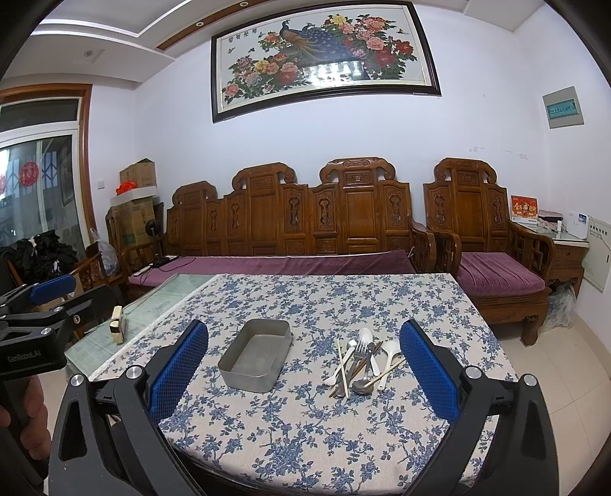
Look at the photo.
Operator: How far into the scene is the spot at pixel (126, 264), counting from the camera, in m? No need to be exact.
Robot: It's 1.5 meters away.
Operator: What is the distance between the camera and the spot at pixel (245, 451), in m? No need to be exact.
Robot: 0.3 meters, roughly.
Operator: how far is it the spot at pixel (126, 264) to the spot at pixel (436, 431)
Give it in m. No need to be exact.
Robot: I get 2.1 meters.
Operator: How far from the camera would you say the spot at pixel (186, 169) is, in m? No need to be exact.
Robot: Maybe 1.9 meters.
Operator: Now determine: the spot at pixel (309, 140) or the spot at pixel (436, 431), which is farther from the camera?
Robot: The spot at pixel (309, 140) is deeper.
